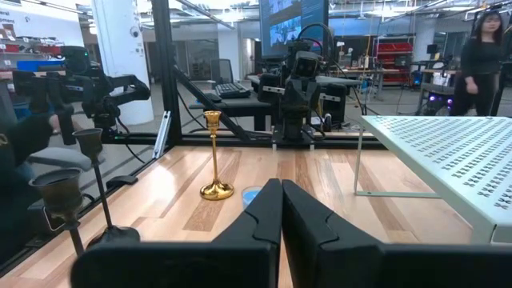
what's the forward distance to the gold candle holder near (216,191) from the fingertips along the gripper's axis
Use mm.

About 336 millimetres

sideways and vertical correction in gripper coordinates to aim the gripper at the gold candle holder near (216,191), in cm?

Left by 8.9 centimetres and down by 19.8 centimetres

